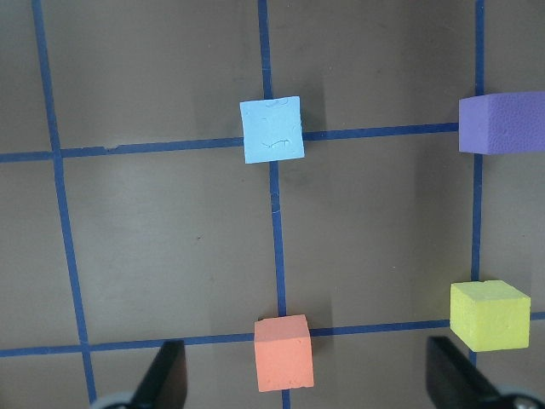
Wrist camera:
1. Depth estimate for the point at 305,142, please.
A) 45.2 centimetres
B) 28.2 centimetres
A
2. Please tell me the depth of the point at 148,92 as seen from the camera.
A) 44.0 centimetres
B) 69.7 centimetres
A
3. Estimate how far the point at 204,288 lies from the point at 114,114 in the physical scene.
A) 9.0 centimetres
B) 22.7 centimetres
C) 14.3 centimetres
B
